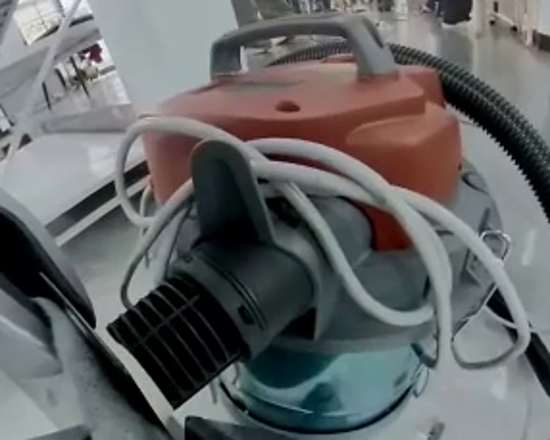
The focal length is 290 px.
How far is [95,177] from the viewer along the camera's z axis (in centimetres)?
82.2

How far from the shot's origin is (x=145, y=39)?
55.6cm

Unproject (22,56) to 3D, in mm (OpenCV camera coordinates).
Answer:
(-553, -444, 500)

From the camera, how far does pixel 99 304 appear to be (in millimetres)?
631

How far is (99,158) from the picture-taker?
0.978 m

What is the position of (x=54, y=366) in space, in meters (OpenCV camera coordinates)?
(-0.079, 0.054, 0.077)

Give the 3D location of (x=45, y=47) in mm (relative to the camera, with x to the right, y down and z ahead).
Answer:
(-507, -469, 534)

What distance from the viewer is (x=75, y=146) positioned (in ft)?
3.894

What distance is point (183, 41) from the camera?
23.63 inches

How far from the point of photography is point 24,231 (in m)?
0.119

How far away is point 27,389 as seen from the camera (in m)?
0.070

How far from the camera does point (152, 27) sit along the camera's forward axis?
1.769 feet
